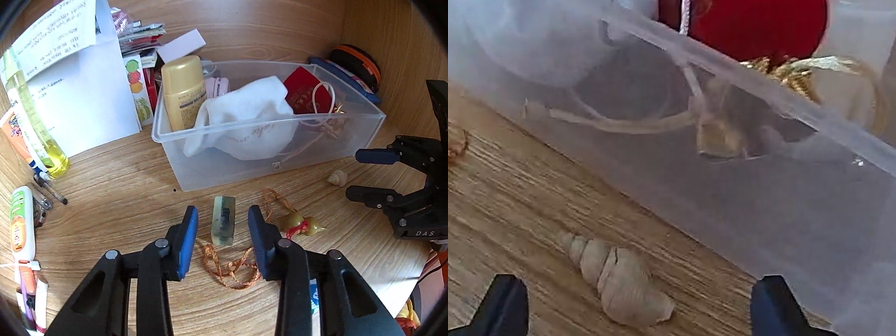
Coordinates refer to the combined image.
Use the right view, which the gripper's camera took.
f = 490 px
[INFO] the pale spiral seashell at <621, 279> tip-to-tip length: 3.1 cm.
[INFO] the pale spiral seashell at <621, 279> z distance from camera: 13.3 cm.
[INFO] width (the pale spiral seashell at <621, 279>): 1.7 cm.
